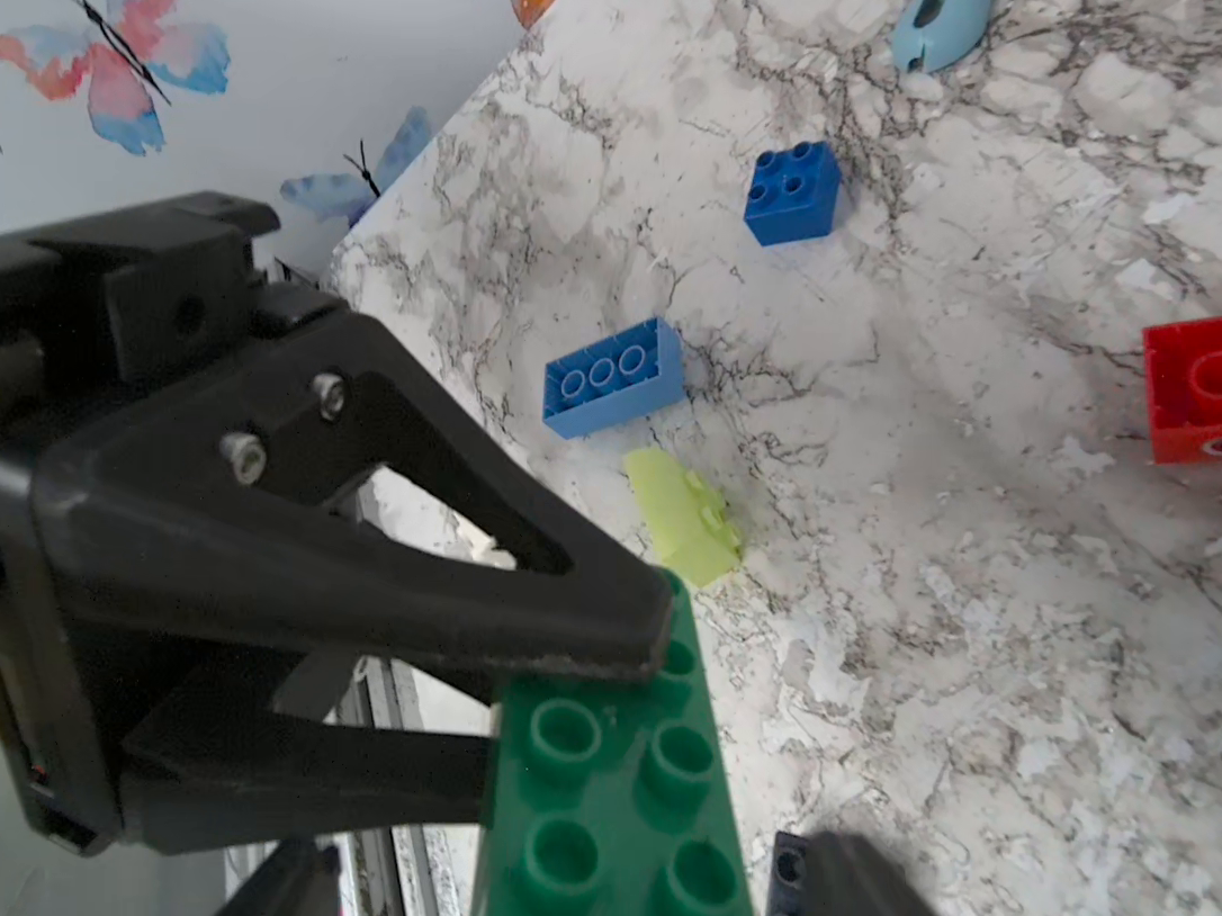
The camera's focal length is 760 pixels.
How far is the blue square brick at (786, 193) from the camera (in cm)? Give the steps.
True size ≈ 3.7 cm
Endpoints: (747, 200), (838, 185)
Size in pixels = √((838 − 747)² + (200 − 185)²) = 92 px
Depth = focal length × true size ÷ size in pixels = 760 × 3.7 ÷ 92 = 30.6 cm
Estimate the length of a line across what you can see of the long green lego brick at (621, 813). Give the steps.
True size ≈ 3.0 cm
Endpoints: (488, 797), (735, 827)
Size in pixels = √((735 − 488)² + (827 − 797)²) = 249 px
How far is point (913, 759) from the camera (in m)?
0.228
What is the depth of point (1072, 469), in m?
0.231
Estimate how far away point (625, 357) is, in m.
0.336
